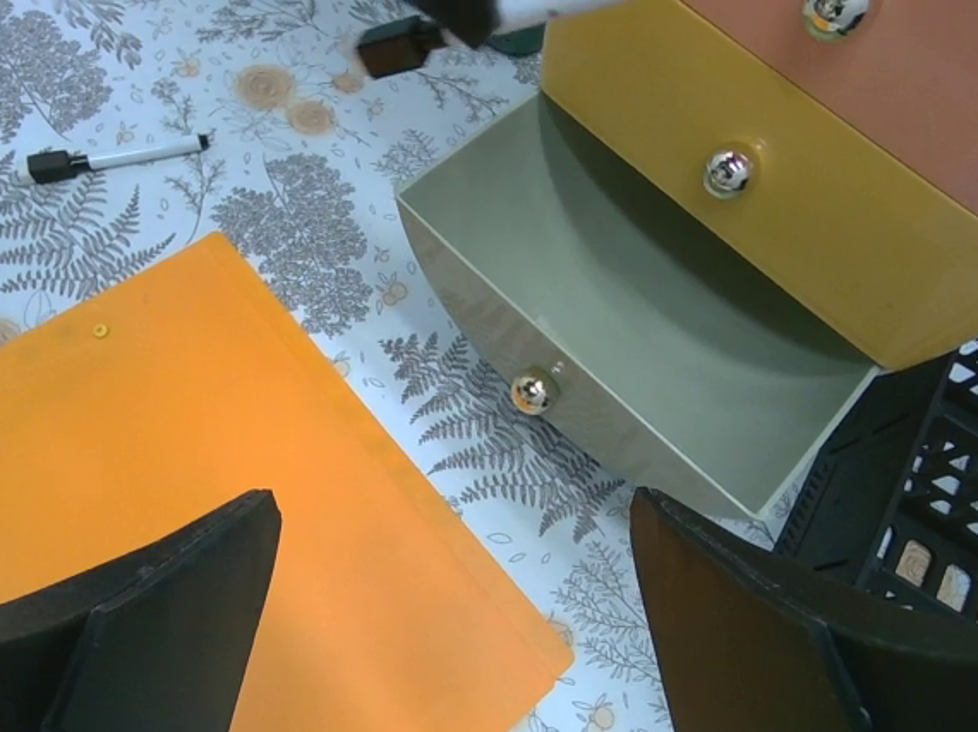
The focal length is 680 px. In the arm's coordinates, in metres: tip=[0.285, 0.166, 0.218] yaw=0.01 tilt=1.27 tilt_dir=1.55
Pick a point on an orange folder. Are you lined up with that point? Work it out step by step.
Orange folder: pixel (174, 395)
Spot straight below the gripper: (420, 612)
Gap right in the image: about -0.133 m
Gap up in the image: about 0.109 m
Image right, in the arm's axes = (cos(yaw), sin(yaw)) = (cos(0.01), sin(0.01)) = (1.000, 0.010)
Image up, in the arm's axes = (-sin(yaw), cos(yaw)) = (-0.010, 1.000)
Move = gap right * image right + gap up * image up = -0.133 * (1.000, 0.010) + 0.109 * (-0.010, 1.000) = (-0.134, 0.108) m
New position = tip + move = (0.285, 0.166) + (-0.134, 0.108) = (0.151, 0.274) m
Length of the move = sqrt((-0.134)^2 + 0.108^2) = 0.172 m
Lined up (within 0.02 m)? 0.172 >= 0.02, so no
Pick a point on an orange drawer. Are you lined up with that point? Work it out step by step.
Orange drawer: pixel (917, 78)
Spot straight below the gripper: (420, 612)
Gap right in the image: about 0.147 m
Gap up in the image: about 0.143 m
Image right, in the arm's axes = (cos(yaw), sin(yaw)) = (cos(0.01), sin(0.01)) = (1.000, 0.010)
Image up, in the arm's axes = (-sin(yaw), cos(yaw)) = (-0.010, 1.000)
Move = gap right * image right + gap up * image up = 0.147 * (1.000, 0.010) + 0.143 * (-0.010, 1.000) = (0.146, 0.144) m
New position = tip + move = (0.285, 0.166) + (0.146, 0.144) = (0.431, 0.310) m
Length of the move = sqrt(0.146^2 + 0.144^2) = 0.205 m
Lined up (within 0.02 m)? 0.205 >= 0.02, so no
